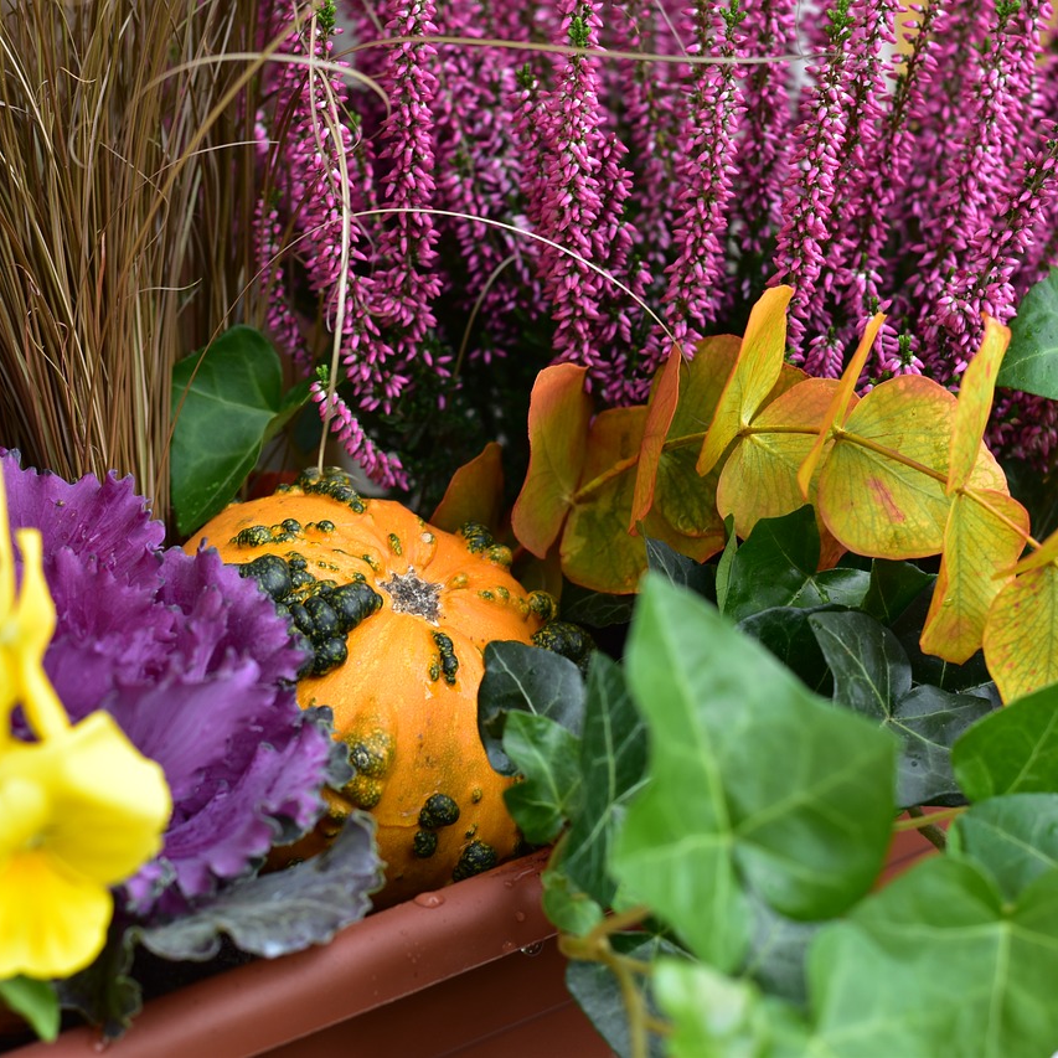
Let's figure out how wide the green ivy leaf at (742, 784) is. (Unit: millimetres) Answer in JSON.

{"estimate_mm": 63}

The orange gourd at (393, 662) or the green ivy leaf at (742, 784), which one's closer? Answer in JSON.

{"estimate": "green ivy leaf"}

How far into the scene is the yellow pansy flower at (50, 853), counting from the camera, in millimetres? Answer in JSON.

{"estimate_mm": 317}

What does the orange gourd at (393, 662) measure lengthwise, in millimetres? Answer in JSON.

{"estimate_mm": 111}

